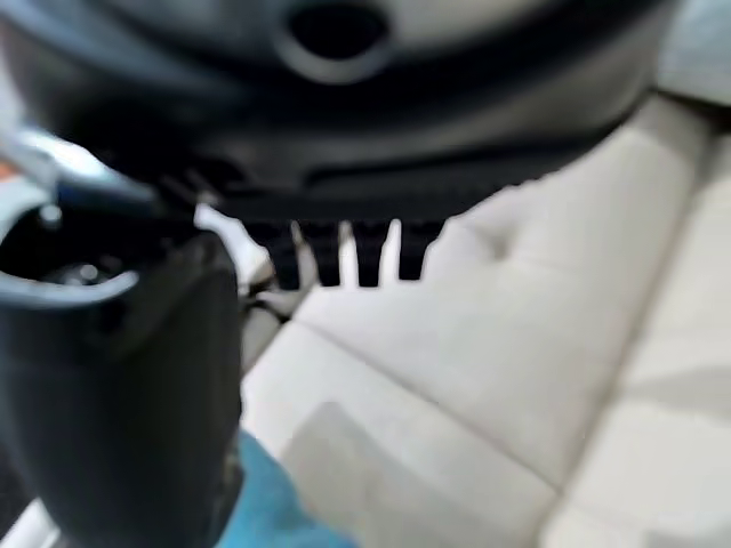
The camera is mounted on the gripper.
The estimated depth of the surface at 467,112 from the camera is 0.053 m.
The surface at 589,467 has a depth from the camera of 0.366 m.
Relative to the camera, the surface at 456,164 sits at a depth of 0.062 m.
